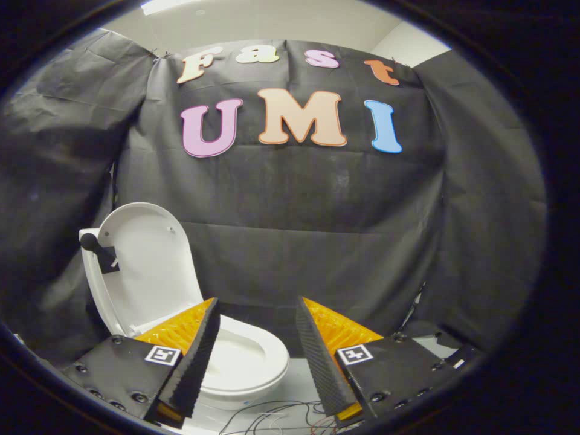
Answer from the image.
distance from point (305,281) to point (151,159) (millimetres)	916
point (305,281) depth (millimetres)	770
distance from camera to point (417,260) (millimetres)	754
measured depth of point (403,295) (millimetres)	758
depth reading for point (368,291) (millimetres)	761
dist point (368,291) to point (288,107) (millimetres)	934
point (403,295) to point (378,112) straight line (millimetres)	942
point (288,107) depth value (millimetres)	679
